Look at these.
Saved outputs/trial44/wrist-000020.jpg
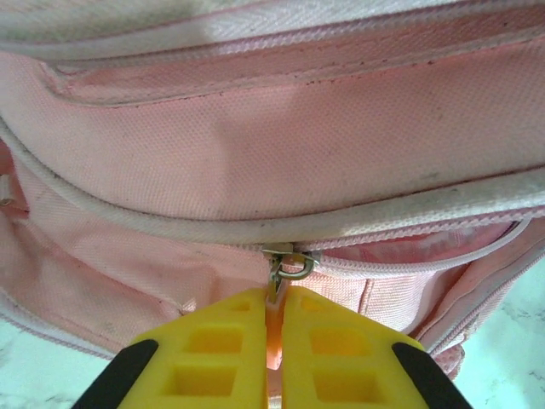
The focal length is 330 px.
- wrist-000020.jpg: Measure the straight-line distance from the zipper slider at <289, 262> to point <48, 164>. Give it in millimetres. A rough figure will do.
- About 75 millimeters.
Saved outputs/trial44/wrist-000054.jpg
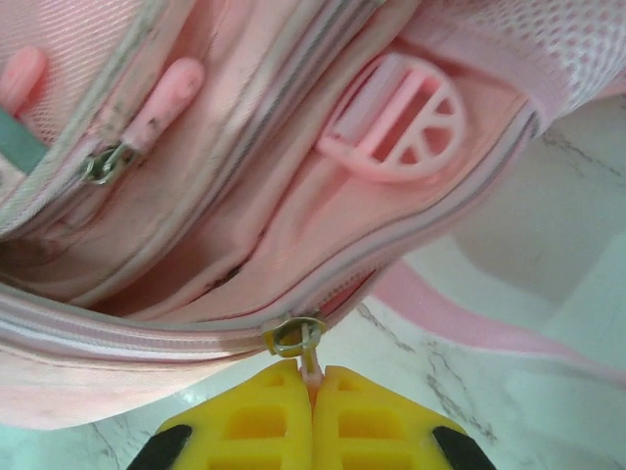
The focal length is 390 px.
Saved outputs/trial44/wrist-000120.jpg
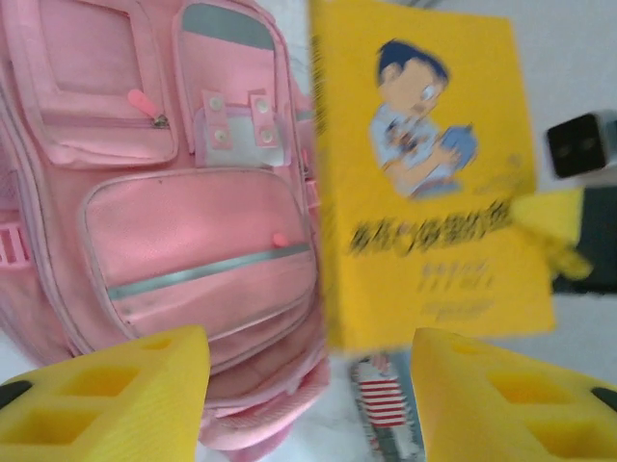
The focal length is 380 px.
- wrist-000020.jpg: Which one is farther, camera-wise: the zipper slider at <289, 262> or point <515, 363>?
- Point <515, 363> is farther.
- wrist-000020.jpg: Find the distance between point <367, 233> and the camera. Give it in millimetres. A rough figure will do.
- Looks like 76 millimeters.
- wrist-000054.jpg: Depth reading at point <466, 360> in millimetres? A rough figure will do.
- The camera is 140 millimeters from point <466, 360>.
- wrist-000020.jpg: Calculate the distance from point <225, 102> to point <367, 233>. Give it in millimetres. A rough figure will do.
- Estimated: 44 millimeters.
